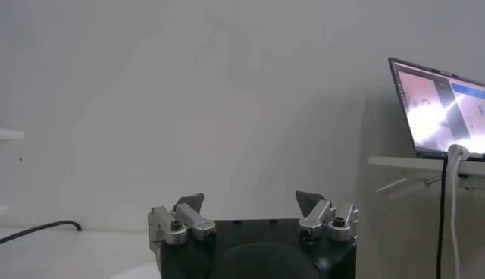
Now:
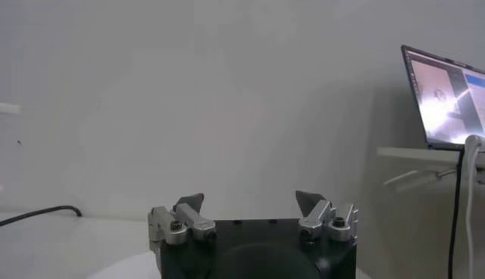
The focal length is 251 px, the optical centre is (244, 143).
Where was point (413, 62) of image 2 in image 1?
[400, 73]
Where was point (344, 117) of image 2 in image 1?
[336, 127]
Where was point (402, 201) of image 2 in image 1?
[397, 208]
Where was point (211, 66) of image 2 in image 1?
[205, 81]
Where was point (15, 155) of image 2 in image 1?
[17, 171]
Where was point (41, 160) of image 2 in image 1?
[42, 176]
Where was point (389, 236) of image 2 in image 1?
[384, 243]
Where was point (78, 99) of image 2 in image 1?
[78, 117]
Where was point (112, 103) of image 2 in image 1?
[111, 119]
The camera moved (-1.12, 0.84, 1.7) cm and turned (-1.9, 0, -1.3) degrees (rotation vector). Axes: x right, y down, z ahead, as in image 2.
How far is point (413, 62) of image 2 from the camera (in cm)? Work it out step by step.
In image 1: (400, 73)
Lens distortion: small
With the camera's turn undone = (400, 73) rotated by (1.9, 0, 1.3) degrees = (403, 68)
Disparity in x = 403 − 413 = -10 px
Pixels from centre = 403 − 244 = 159 px
Depth = (focal length × move right − pixels from centre × move ahead) / disparity = (251 × (-1.12) − 159 × 1.7) / (-10) = (-281.12 − 270.3) / (-10) = -551.42 / (-10) = 55.1 cm
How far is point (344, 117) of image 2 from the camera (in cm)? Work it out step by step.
In image 1: (336, 127)
Lens distortion: small
With the camera's turn undone = (336, 127) rotated by (1.9, 0, 1.3) degrees = (337, 121)
Disparity in x = 337 − 344 = -7 px, too small to triangulate
Estimated depth ≈ 61.1 cm
